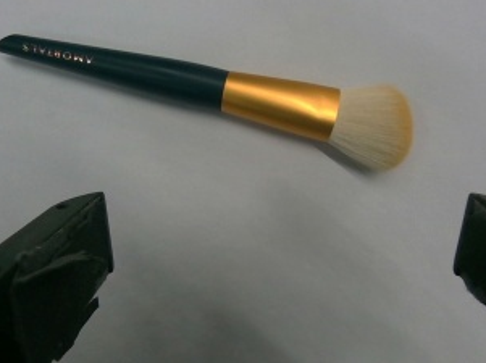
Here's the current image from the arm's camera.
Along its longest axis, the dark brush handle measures 0.09 metres.
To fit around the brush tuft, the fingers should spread 0.03 metres.
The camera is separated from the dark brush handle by 0.14 metres.
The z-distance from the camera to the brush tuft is 0.14 metres.
